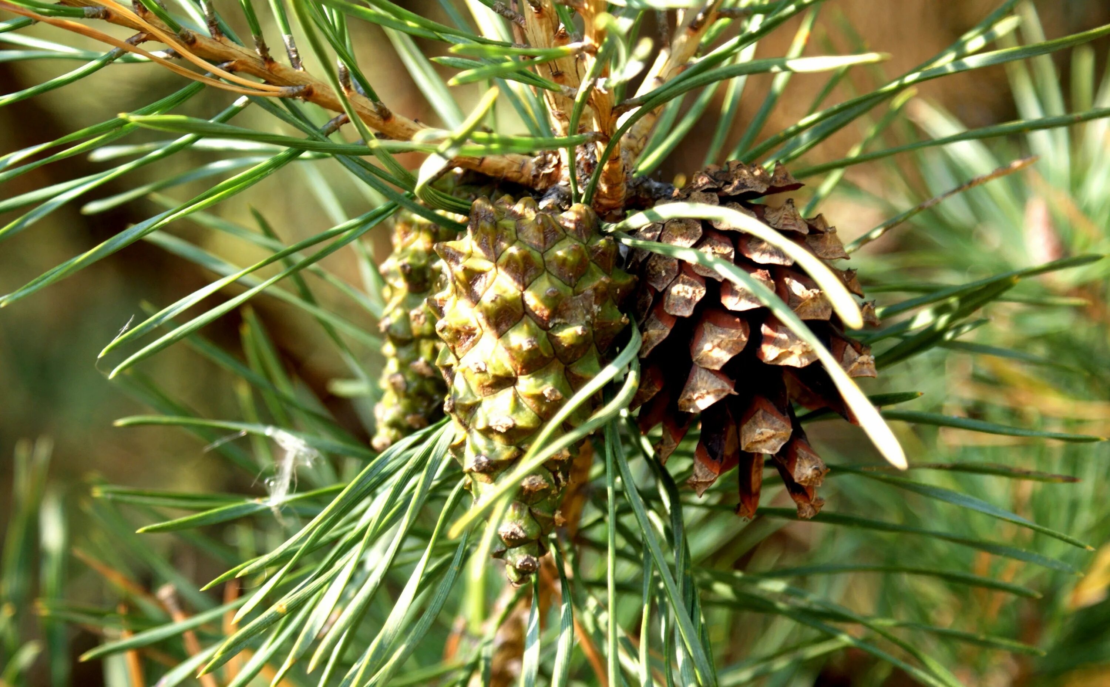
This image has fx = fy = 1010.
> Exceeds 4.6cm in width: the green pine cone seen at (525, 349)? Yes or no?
No.
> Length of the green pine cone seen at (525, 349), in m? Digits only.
0.046
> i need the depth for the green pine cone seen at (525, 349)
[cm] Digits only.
12.1
